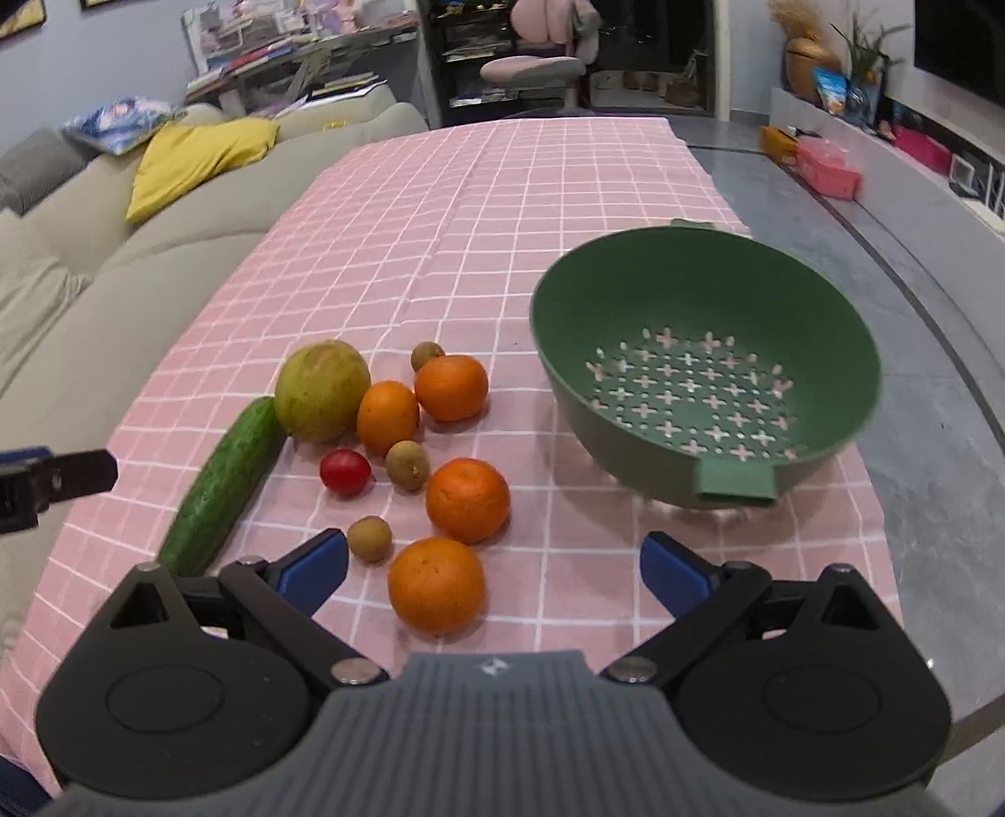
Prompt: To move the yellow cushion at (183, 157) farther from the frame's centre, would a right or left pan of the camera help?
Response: Right

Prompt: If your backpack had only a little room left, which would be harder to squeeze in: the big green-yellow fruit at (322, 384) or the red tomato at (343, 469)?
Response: The big green-yellow fruit

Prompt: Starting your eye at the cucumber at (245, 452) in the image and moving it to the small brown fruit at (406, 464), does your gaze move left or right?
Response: Right

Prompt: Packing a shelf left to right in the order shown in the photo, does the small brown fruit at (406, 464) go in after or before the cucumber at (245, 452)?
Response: After

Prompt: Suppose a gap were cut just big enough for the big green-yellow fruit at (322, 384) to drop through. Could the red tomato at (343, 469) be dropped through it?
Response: Yes

